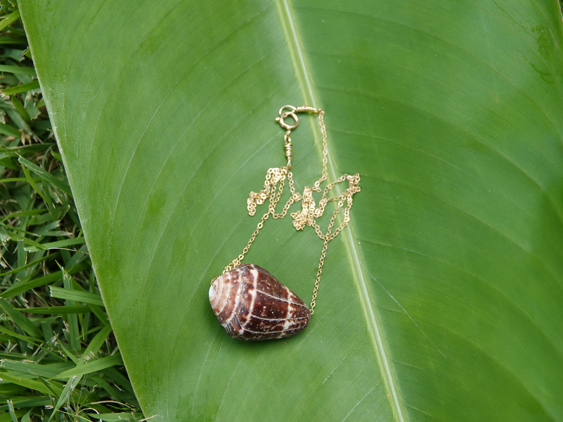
How much is the width of the brown and white shell at (256, 304) (centimetres)? Roughly is fine. Number only.
=> 2
What's the physical length of the brown and white shell at (256, 304) (centimetres)? Roughly is fine. Number only.
=> 3
Can u tell how long the necklace at (253, 282) is
(in centimetres) Roughly is fine. Number only.
=> 7
